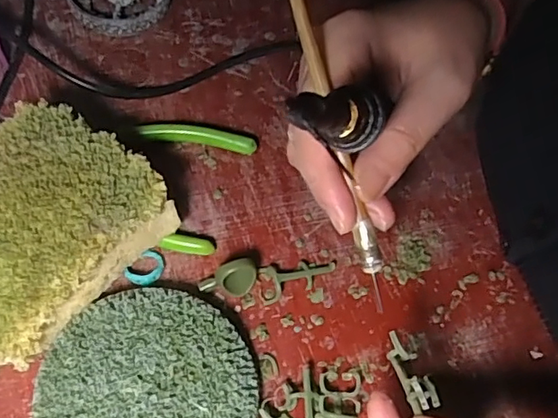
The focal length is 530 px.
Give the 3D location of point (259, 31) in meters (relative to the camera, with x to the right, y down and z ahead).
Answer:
(-0.014, -0.122, 0.381)

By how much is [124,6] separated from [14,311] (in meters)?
0.234

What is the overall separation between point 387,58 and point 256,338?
150mm

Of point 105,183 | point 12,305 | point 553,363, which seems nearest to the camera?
point 12,305

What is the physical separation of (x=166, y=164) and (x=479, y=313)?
0.199 meters

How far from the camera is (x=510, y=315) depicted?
29.9 cm

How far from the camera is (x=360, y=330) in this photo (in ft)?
0.938

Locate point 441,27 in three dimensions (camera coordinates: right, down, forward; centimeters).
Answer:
(6.9, -7.7, 24.3)

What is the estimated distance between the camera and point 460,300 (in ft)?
0.986

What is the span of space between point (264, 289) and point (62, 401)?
0.118m

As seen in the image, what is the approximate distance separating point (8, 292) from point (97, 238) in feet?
0.153

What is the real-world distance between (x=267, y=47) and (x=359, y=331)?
0.205m

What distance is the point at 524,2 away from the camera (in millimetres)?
334

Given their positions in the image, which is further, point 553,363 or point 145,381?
point 553,363

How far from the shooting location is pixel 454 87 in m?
0.234

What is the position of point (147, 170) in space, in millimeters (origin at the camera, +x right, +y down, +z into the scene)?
(-67, -19, 265)

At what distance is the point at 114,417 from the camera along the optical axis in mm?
227

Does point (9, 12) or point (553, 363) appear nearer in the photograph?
point (553, 363)

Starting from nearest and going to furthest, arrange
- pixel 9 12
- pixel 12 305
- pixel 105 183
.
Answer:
pixel 12 305 < pixel 105 183 < pixel 9 12

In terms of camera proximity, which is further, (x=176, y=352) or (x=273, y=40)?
(x=273, y=40)

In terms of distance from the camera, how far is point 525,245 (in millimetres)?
272

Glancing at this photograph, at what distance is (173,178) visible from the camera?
1.042 ft

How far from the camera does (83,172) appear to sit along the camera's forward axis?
25.6 centimetres
